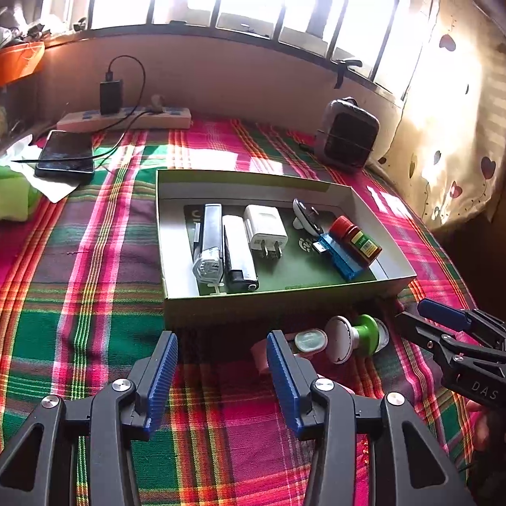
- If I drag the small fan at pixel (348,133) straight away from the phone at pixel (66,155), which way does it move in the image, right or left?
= right
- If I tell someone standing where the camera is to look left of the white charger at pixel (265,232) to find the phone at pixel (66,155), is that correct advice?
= yes
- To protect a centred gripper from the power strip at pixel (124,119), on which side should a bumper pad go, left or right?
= left
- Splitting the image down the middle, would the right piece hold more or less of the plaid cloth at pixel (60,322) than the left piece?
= less
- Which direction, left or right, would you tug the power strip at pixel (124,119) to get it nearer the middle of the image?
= right
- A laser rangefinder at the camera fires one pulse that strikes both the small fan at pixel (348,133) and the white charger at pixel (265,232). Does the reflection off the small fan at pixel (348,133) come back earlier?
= no
